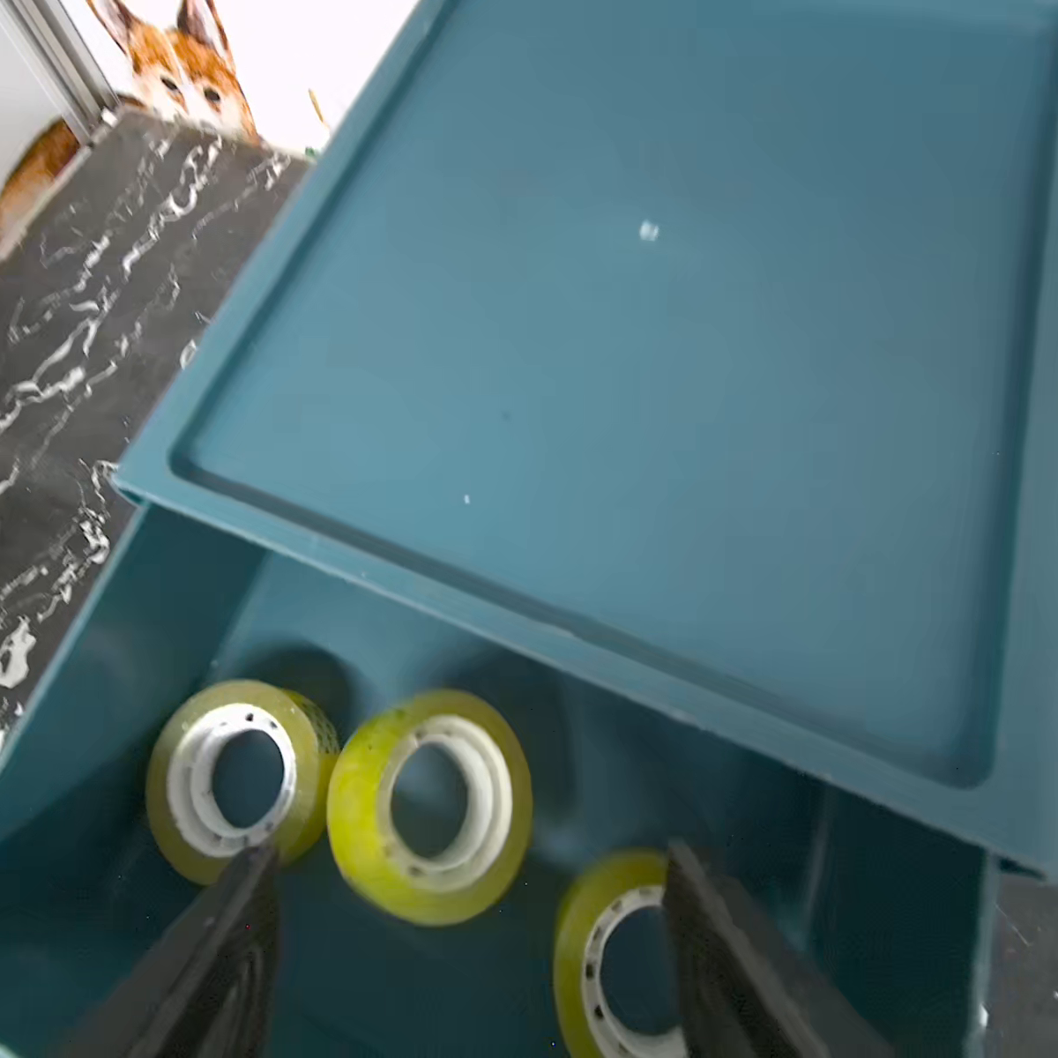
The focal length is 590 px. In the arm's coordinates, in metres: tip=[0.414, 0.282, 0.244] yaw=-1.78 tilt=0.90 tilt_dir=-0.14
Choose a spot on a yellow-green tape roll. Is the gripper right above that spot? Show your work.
Yellow-green tape roll: at (437, 890)
Spot straight below the gripper: (495, 860)
Gap right in the image ≈ -0.013 m
Gap up in the image ≈ -0.006 m
Image right, in the arm's axes = (cos(yaw), sin(yaw)) = (cos(-1.78), sin(-1.78)) = (-0.208, -0.978)
Image up, in the arm's axes = (-sin(yaw), cos(yaw)) = (0.978, -0.208)
Move = gap right · image right + gap up · image up = -0.013 · (-0.208, -0.978) + (-0.006) · (0.978, -0.208) = (-0.003, 0.014) m
New position = tip + move = (0.414, 0.282) + (-0.003, 0.014) = (0.411, 0.296) m
Length of the move = √((-0.003)² + 0.014²) = 0.014 m
Lined up (within 0.02 m)? 0.014 < 0.02, so yes
